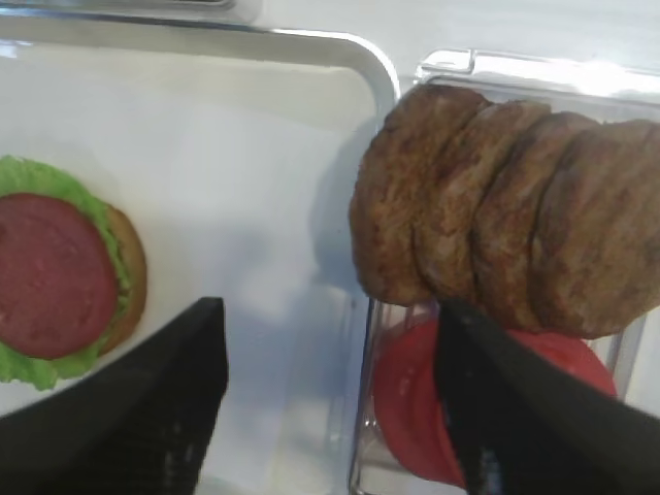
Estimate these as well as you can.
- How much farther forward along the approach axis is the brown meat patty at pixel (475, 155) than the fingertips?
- Something like 8 centimeters.
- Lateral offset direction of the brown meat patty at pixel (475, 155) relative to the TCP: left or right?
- Right, judging by the image.
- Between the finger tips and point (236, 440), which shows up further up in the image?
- In the image, the finger tips appear further up.
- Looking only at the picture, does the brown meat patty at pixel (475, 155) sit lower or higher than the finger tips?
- In the picture, the brown meat patty at pixel (475, 155) appears higher than the finger tips.
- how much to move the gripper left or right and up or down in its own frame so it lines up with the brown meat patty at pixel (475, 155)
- Shift 5 centimeters right and 3 centimeters up.
